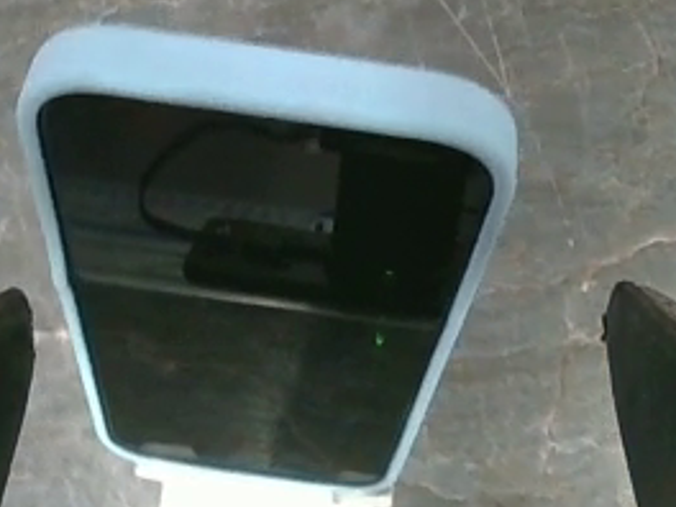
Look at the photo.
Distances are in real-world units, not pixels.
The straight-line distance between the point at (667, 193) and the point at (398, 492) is 0.13m.
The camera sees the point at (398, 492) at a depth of 0.32m.
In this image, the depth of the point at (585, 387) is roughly 0.32m.
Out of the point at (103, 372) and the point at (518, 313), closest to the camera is the point at (103, 372).
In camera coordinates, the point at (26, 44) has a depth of 0.32m.
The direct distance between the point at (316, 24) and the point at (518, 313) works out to 0.11m.
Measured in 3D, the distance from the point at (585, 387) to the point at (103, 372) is 0.17m.
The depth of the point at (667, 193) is 0.32m.
